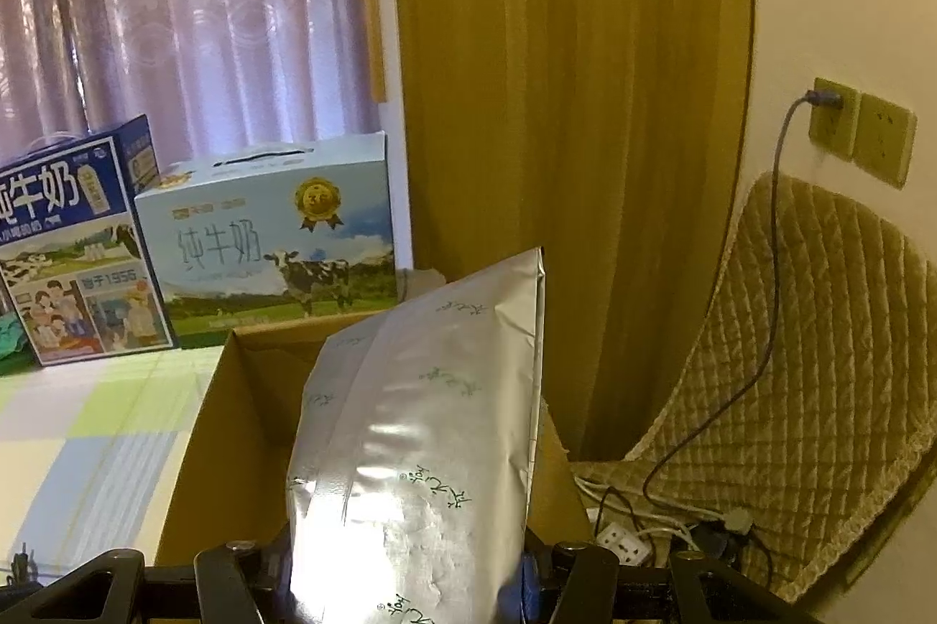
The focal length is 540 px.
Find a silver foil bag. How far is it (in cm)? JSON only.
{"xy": [412, 461], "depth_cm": 11.4}
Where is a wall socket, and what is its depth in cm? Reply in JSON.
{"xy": [831, 127], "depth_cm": 44.2}
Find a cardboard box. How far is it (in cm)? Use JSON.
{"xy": [268, 234], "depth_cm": 54.2}
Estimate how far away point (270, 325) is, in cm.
40.9
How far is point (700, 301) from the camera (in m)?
0.81
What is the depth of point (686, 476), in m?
0.76
